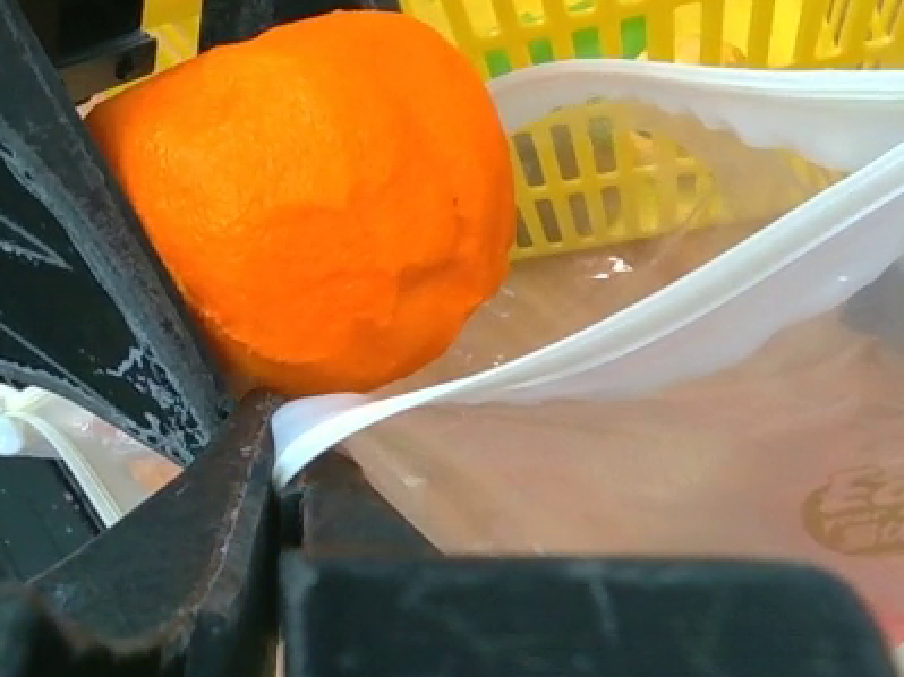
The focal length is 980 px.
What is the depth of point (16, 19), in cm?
12.8
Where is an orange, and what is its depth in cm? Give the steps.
Pixel: (304, 155)
Opposite edges: (254, 41), (418, 369)
Size in pixels = √((418 − 254)² + (369 − 41)²) = 367 px
Actual size ≈ 5.2 cm
Depth = focal length × actual size / size in pixels = 980 × 5.2 / 367 = 13.9 cm
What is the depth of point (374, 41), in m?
0.139
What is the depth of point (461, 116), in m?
0.141
